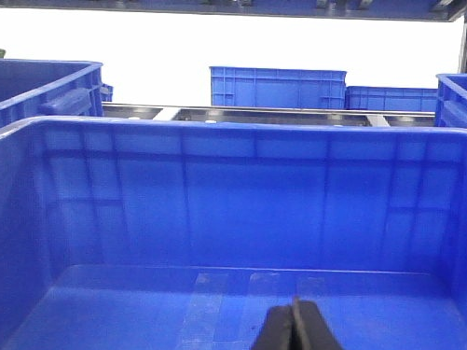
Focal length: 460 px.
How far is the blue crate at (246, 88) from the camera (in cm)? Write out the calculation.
Physical size ~ 42.8 cm
Opposite edges: (212, 86), (344, 90)
Apparent size = sqrt((344 - 212)**2 + (90 - 86)**2) = 132 px
Distance = focal length * physical size / apparent size = 460 * 42.8 / 132 = 149.2 cm
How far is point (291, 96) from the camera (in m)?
1.489
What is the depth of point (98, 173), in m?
0.446
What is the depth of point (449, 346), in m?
0.413
